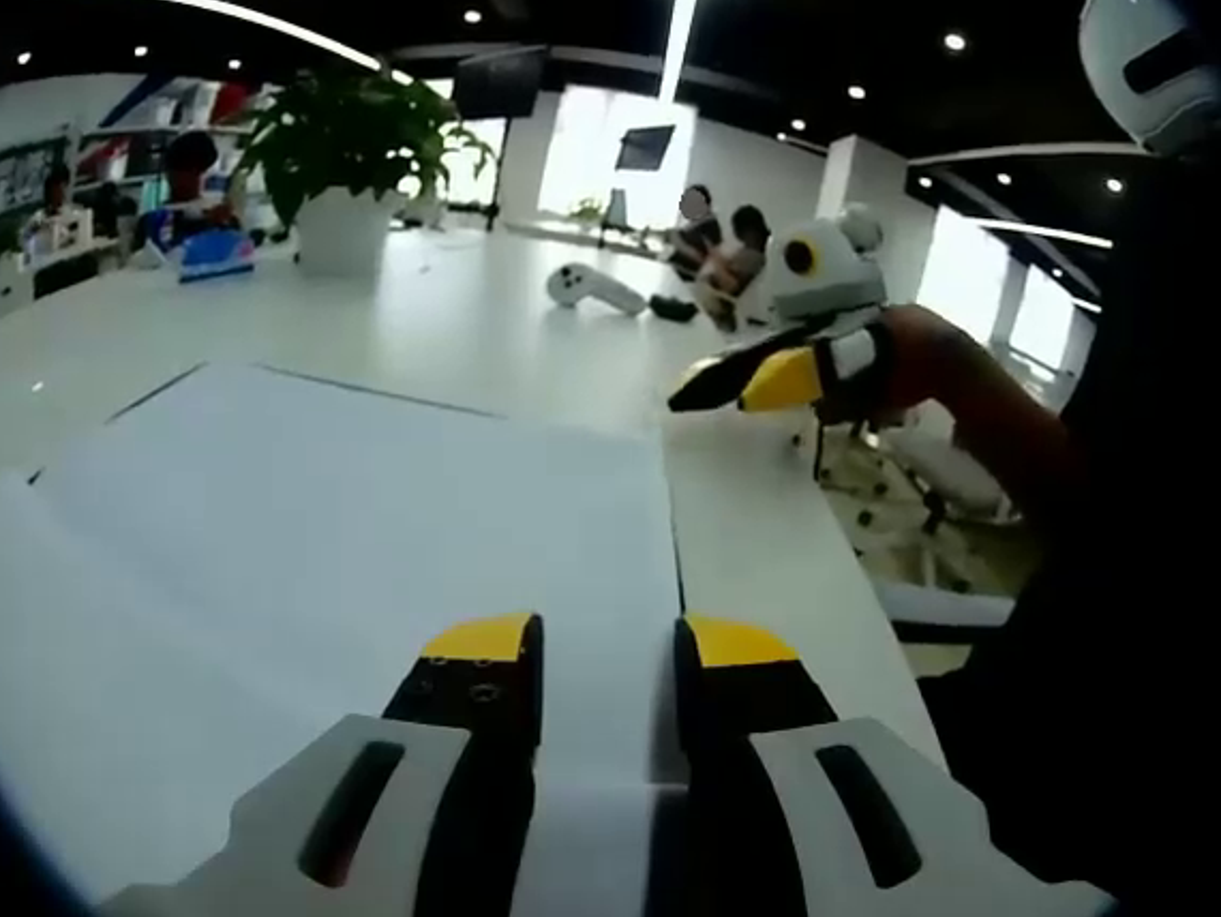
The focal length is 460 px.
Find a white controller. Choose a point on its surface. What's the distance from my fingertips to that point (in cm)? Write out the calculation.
Where the fingertips would meet: at (592, 604), depth ≈ 12.4 cm
White controller: at (594, 290), depth ≈ 56.4 cm
Forward = object depth - fingertip depth = 56.4 - 12.4 = 44.0 cm
Right of the fingertips ≈ -0.6 cm
Down from the fingertips ≈ -22.8 cm
Total distance = √(forward² + right² + down²) = √(44.0² + (-0.6)² + (-22.8)²) = 49.6 cm
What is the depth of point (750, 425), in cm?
32.0
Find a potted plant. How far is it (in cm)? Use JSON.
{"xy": [345, 153], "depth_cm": 42.6}
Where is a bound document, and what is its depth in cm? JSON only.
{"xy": [345, 549], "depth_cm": 12.9}
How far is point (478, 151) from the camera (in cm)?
56.6
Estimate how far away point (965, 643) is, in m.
0.267
